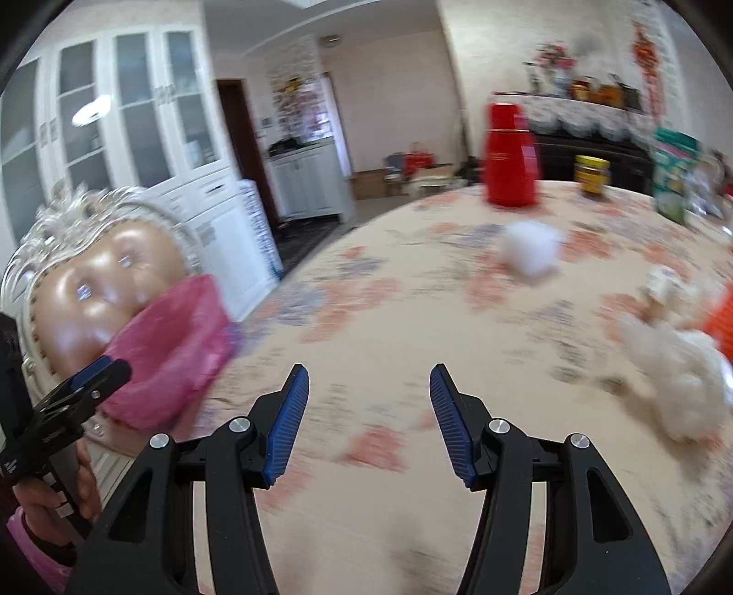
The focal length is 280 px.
[request] Locate a white wad with one point. Answer "missing" if you can't see it.
[reply] (x=531, y=252)
[request] Where in the image do you see a floral tablecloth, and how far from the camera (in meters)? Answer "missing" if you can't see it.
[reply] (x=390, y=293), 0.350 m
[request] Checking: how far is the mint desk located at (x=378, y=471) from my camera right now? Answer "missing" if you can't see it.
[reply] missing
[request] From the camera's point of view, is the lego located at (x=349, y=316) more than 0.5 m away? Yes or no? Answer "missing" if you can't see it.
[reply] missing
[request] If you stretched a string from the surface at (x=528, y=140) straight to the surface at (x=240, y=83), how long would it be?
[reply] Somewhere around 3.384 m.
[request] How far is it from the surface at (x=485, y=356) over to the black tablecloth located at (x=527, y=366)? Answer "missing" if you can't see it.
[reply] missing
